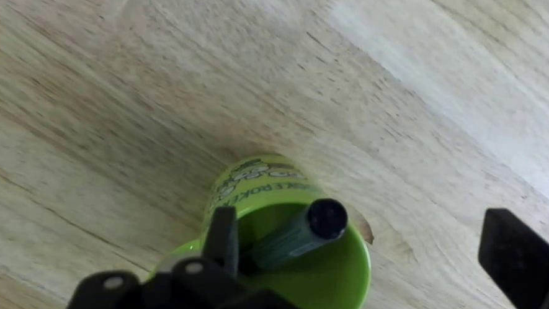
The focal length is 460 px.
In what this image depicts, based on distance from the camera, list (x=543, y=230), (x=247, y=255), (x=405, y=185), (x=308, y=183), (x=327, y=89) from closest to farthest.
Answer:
(x=308, y=183), (x=247, y=255), (x=327, y=89), (x=405, y=185), (x=543, y=230)

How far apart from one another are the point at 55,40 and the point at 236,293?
0.233 metres

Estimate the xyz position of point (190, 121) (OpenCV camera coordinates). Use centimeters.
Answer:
(-5.4, -2.1, 29.3)

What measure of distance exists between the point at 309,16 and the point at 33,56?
0.168 metres

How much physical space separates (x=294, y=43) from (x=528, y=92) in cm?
16.8

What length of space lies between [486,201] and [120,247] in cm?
26.3

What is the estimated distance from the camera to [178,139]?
295 millimetres

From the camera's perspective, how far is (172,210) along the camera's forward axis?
0.305 m

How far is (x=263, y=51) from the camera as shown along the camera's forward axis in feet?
0.947

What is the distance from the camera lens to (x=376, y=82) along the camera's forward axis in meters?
0.302

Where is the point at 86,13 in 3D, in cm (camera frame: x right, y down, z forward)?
(-11.1, -8.3, 27.2)

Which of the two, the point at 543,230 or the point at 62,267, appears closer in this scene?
the point at 62,267

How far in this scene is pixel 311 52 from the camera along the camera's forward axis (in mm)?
292

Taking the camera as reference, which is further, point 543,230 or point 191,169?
point 543,230

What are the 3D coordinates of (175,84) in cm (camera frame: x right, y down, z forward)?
(-6.2, -4.4, 28.7)

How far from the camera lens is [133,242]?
307 mm

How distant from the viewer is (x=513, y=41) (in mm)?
306

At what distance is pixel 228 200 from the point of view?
0.232 m

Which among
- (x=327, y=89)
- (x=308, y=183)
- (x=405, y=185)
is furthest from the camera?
(x=405, y=185)

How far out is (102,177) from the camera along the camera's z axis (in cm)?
29.4

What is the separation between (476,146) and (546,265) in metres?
0.211

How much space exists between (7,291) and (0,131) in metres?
0.109
